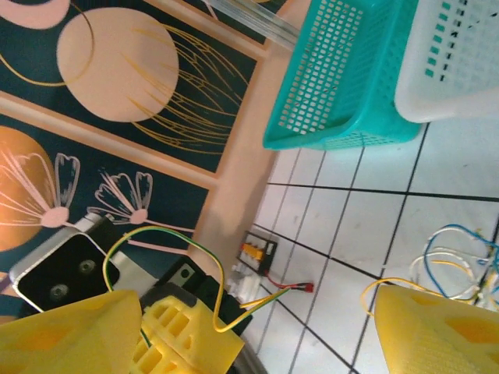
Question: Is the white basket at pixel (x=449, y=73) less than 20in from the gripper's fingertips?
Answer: yes

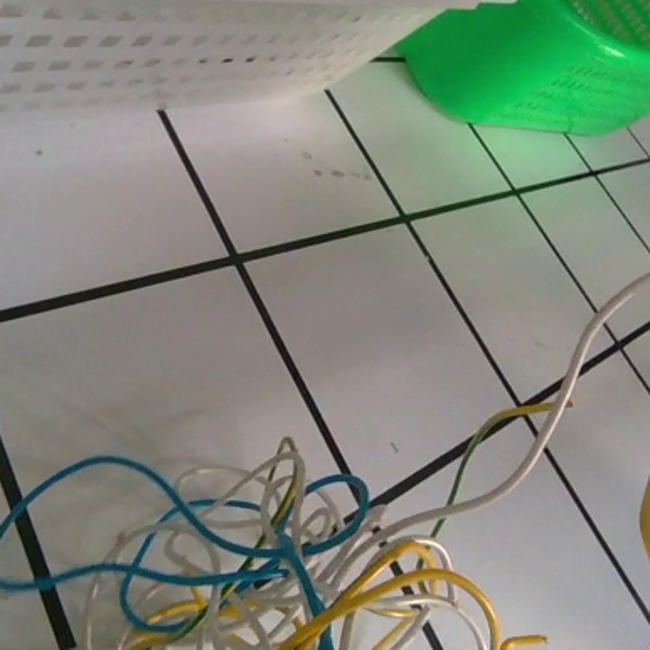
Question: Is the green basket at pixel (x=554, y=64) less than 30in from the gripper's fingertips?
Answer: yes

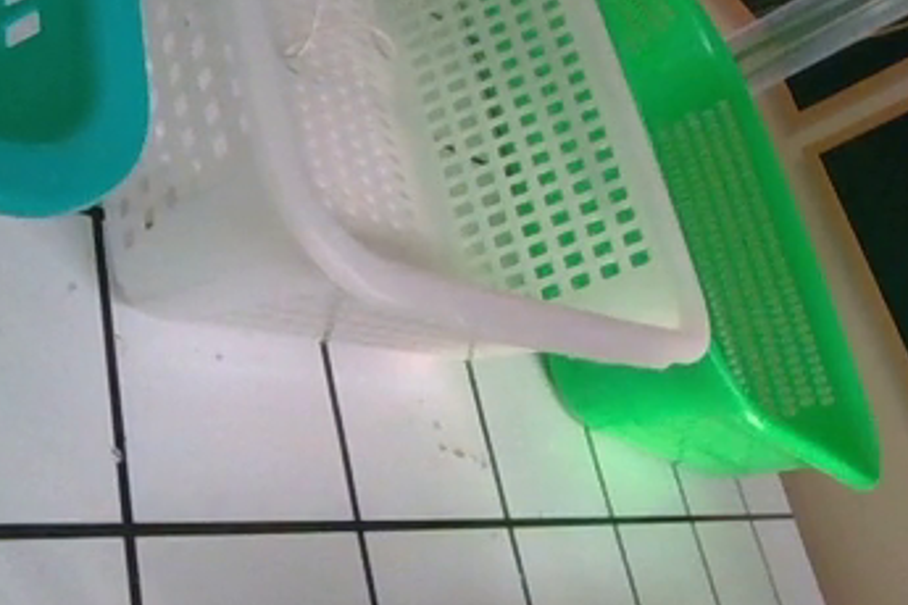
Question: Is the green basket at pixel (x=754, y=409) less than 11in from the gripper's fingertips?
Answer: no

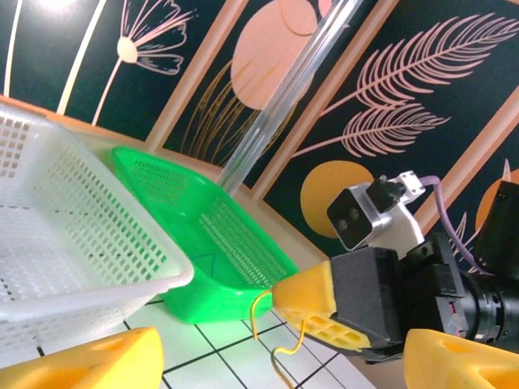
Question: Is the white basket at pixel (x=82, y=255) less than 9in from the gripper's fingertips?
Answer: no

